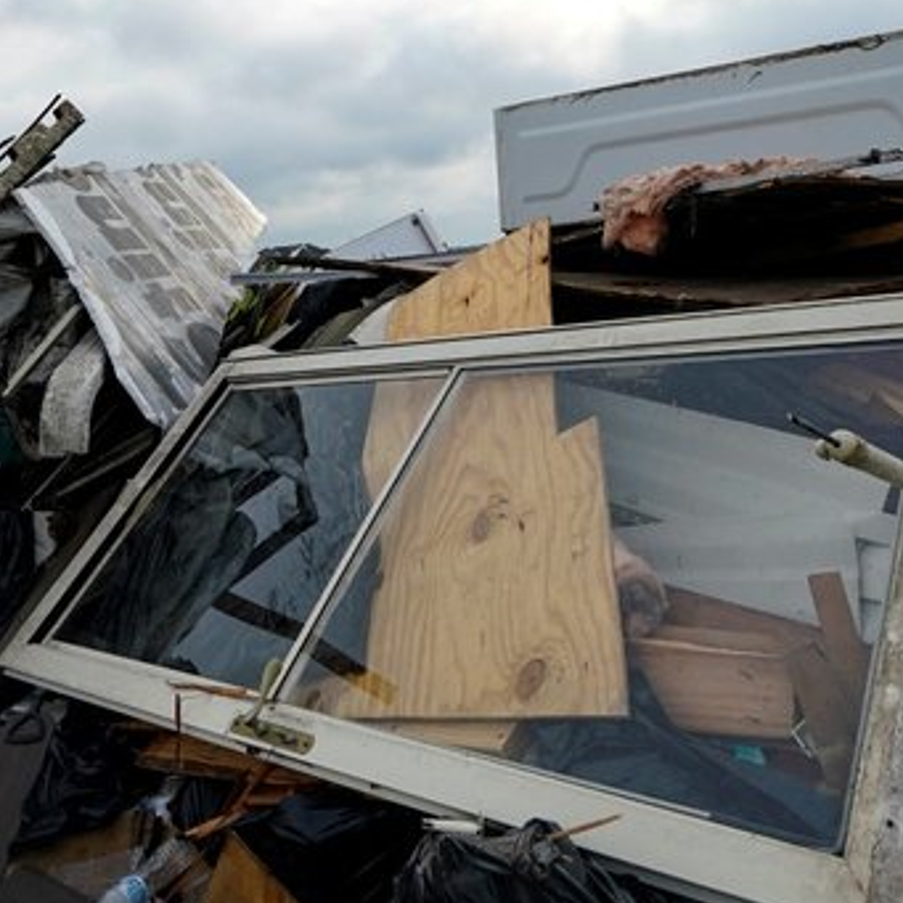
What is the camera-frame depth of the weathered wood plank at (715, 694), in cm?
151.5
